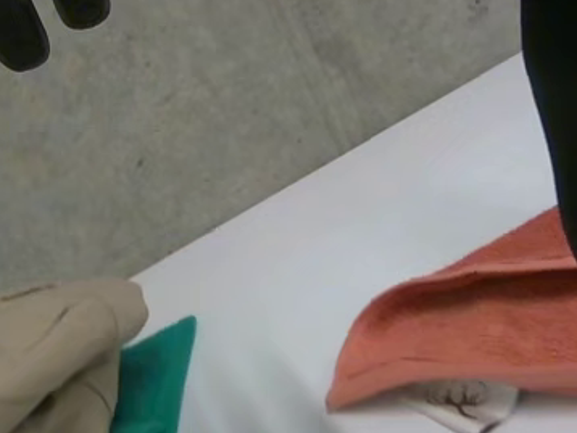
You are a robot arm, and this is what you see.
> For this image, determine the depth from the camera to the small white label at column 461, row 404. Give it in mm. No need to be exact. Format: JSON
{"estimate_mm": 276}
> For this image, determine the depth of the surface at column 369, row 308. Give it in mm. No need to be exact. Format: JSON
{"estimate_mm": 309}
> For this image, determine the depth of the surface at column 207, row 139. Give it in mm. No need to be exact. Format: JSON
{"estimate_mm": 656}
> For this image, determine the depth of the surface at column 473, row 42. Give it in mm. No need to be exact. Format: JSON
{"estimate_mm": 735}
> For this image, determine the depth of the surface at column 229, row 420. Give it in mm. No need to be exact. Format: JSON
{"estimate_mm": 343}
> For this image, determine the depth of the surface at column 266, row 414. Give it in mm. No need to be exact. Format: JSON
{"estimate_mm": 333}
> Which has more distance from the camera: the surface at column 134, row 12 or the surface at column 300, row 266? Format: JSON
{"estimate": "surface at column 134, row 12"}
